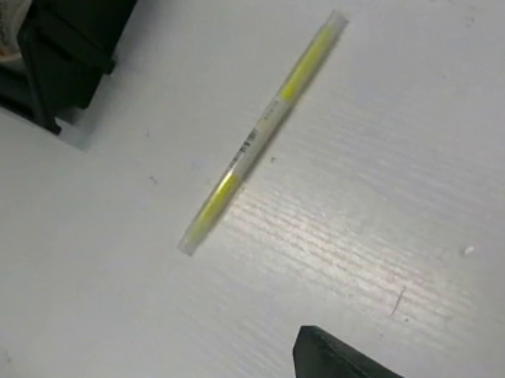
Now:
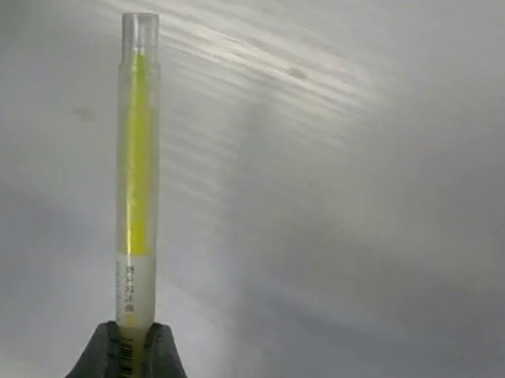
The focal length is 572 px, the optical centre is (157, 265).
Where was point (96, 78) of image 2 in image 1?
[164, 159]
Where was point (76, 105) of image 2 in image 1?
[150, 173]
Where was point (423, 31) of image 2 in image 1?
[340, 139]
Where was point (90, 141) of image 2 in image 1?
[154, 194]
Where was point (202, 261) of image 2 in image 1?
[206, 268]
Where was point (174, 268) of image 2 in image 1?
[189, 273]
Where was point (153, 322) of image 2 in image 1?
on the gripper
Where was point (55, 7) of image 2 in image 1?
[149, 121]
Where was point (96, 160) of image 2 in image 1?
[155, 205]
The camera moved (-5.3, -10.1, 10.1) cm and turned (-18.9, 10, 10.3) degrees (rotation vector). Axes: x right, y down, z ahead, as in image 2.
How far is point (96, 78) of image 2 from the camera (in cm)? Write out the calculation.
Match in image 1: (164, 159)
Lens distortion: small
Corrected for the turn = (164, 159) rotated by (18.9, -10, -10.3) degrees = (16, -50)
Shift in y = -50 - 78 = -128 px
Pixels from centre = -50 - 265 = -315 px
Depth = (focal length * move down - pixels from centre * move ahead) / shift = (572 * (-10.1) - (-315) * 10.1) / (-128) = (-5777.2 - (-3181.5)) / (-128) = -2595.7 / (-128) = 20.3 cm
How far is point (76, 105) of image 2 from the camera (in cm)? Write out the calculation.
Match in image 1: (150, 173)
Lens distortion: small
Corrected for the turn = (150, 173) rotated by (18.9, -10, -10.3) degrees = (4, -30)
Shift in y = -30 - 105 = -135 px
Pixels from centre = -30 - 265 = -295 px
Depth = (focal length * move down - pixels from centre * move ahead) / shift = (572 * (-10.1) - (-295) * 10.1) / (-135) = (-5777.2 - (-2979.5)) / (-135) = -2797.7 / (-135) = 20.7 cm
